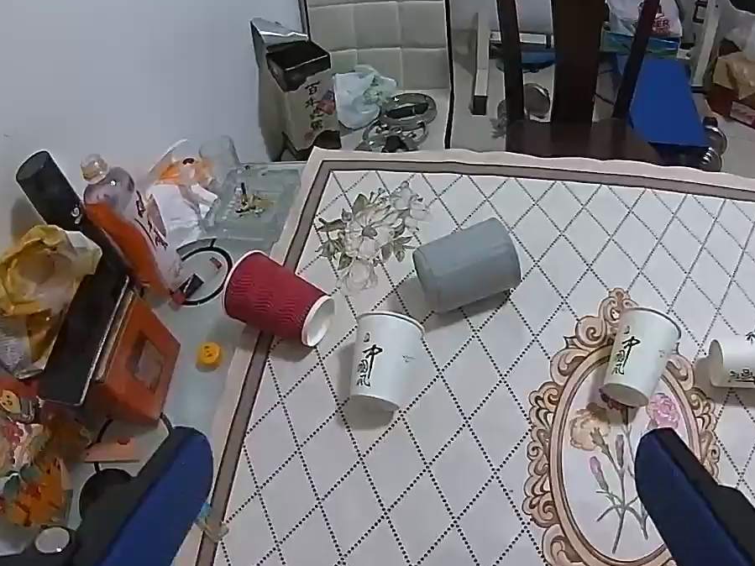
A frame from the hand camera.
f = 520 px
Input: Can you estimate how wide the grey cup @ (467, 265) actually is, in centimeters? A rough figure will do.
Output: 11 centimeters
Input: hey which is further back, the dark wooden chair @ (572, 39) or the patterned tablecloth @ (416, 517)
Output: the dark wooden chair
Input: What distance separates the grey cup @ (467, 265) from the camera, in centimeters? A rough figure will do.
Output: 55 centimeters
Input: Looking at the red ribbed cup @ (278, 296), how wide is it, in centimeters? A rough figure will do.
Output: 8 centimeters
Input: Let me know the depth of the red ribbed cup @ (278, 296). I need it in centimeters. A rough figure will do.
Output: 55 centimeters
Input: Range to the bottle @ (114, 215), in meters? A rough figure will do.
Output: 0.53 meters
